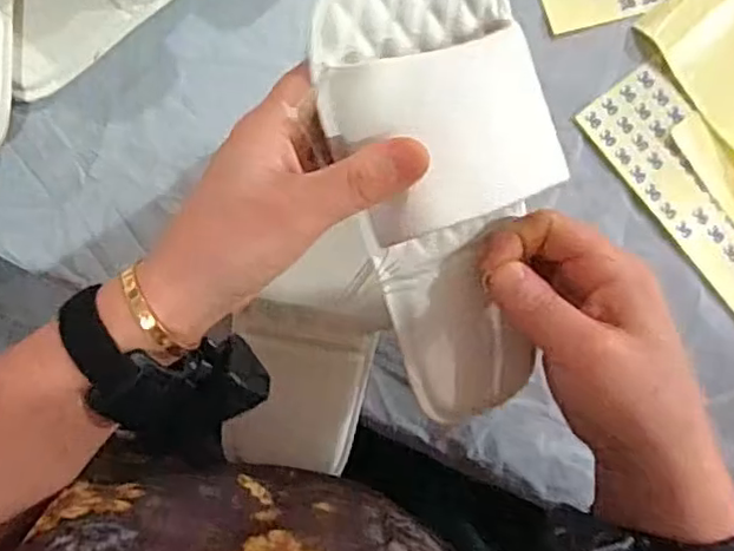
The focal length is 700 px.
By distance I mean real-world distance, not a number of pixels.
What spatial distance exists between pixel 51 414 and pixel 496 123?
0.23m

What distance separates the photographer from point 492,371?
0.38 metres

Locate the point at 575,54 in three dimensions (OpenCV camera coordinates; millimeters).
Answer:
(123, -138, 462)

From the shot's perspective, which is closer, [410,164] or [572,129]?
[410,164]

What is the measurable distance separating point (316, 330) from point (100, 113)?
7.48 inches

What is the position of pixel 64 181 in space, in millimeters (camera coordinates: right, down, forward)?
(-190, -59, 406)

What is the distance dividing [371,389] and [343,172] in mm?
199

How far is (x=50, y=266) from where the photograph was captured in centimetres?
40.7

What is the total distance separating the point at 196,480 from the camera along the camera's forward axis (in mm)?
351

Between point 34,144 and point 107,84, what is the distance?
60mm

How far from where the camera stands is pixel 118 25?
402 millimetres

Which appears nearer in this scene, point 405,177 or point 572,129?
point 405,177

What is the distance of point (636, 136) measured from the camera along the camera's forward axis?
0.47 m

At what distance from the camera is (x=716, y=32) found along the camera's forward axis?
0.48 meters

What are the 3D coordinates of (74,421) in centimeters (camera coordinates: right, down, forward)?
(-12.9, 6.5, 29.3)

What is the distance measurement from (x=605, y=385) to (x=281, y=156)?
0.17 metres

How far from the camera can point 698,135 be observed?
0.48 m

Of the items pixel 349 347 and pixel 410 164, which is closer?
pixel 410 164

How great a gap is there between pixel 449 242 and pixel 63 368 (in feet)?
0.61

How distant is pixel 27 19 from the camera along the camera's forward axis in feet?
1.27

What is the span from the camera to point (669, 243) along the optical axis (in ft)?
1.54
